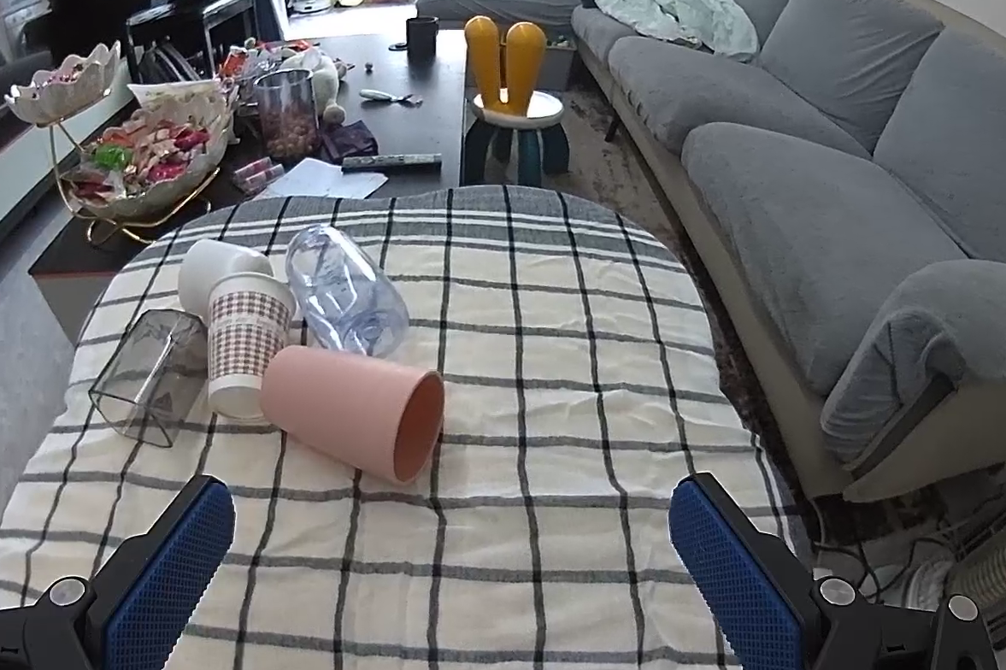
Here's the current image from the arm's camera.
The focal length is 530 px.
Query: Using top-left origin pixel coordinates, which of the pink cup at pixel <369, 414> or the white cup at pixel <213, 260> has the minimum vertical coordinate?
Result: The white cup
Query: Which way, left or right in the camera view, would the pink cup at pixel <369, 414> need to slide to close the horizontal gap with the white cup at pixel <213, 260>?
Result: Left
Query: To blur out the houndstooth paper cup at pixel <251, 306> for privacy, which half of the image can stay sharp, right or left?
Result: Right
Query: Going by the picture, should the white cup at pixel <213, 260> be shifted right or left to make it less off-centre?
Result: Right
